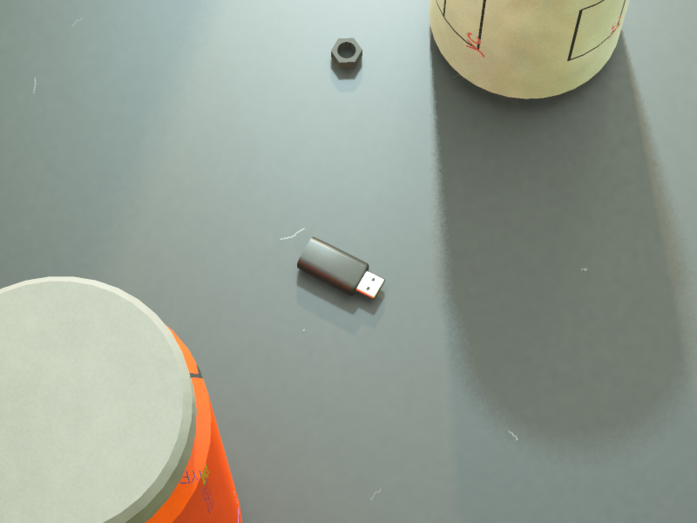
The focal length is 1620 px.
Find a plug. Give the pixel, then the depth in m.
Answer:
(339, 269), 0.538 m

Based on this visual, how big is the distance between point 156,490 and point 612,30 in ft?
0.83

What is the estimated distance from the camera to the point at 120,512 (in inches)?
14.61

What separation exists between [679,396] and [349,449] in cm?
10.9

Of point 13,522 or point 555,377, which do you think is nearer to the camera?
point 13,522

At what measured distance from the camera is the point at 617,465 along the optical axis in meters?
0.52

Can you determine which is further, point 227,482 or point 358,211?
point 358,211

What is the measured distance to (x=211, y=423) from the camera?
15.76 inches

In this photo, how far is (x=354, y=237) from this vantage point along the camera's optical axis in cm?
55.0

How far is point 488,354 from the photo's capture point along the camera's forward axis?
0.53 meters

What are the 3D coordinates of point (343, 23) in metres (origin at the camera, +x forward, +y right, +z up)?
(0.582, -0.002, 0.086)

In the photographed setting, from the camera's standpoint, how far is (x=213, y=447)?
1.337 feet

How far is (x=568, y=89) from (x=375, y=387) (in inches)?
4.95

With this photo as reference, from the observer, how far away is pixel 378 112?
0.57 meters

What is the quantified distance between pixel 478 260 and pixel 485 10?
0.09m

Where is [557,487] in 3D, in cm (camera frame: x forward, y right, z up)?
(51.7, 6.7, -7.2)

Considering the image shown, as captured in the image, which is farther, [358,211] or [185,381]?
[358,211]

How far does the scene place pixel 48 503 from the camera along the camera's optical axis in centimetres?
37.2
